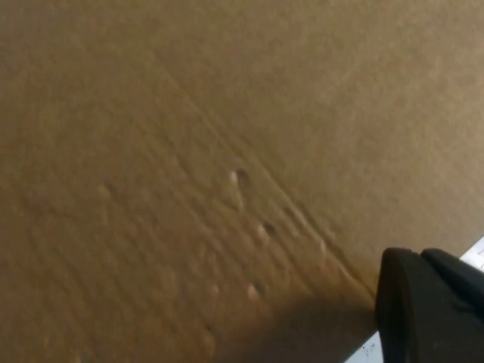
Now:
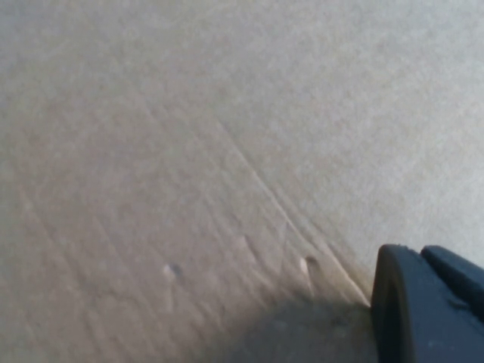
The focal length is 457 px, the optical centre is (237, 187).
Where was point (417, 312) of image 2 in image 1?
on the gripper
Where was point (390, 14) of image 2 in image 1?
out of view
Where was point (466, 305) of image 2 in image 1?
on the gripper
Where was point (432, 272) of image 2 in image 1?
on the gripper
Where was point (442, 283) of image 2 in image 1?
on the gripper
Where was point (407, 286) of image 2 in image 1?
on the gripper
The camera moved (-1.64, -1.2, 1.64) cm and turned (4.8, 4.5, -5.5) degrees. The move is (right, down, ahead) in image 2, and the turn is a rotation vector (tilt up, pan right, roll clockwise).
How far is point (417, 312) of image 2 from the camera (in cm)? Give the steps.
Match in image 1: it moves with the camera, so can't triangulate
Depth by eye ~ 8.2 cm
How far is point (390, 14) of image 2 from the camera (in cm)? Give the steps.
Match in image 1: out of view, so can't triangulate
Depth by eye ~ 17.8 cm
